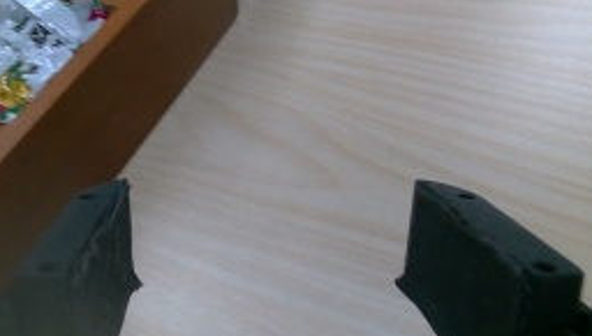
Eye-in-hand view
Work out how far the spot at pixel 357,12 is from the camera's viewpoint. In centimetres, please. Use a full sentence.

Relative to the camera, the spot at pixel 357,12 sits at a depth of 24.5 cm.

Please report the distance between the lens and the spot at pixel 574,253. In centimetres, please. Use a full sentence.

The spot at pixel 574,253 has a depth from the camera of 17.6 cm.

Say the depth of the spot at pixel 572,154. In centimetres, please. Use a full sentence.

The spot at pixel 572,154 appears at a camera distance of 20.0 cm.

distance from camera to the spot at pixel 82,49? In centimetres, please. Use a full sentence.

Looking through the camera, the spot at pixel 82,49 is about 15.3 cm away.

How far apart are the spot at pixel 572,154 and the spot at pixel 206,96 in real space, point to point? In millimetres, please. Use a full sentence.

The Euclidean distance from the spot at pixel 572,154 to the spot at pixel 206,96 measures 141 mm.

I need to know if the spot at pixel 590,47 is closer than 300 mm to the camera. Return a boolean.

True

